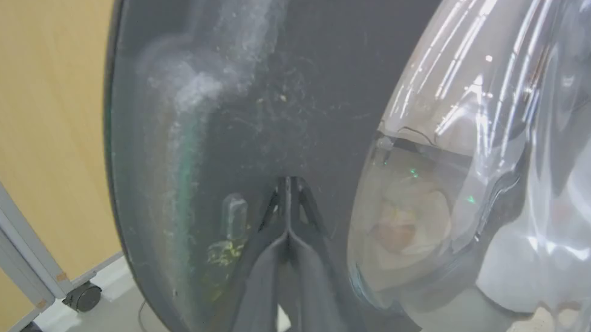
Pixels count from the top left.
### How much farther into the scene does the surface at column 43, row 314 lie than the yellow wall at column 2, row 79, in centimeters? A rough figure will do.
21 cm

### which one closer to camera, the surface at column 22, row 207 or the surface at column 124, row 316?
the surface at column 22, row 207

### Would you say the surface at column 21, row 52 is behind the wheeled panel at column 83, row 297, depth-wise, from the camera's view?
no

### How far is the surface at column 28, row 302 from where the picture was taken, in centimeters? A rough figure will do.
60 cm

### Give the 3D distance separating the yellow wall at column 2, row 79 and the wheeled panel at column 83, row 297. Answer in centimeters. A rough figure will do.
50 cm

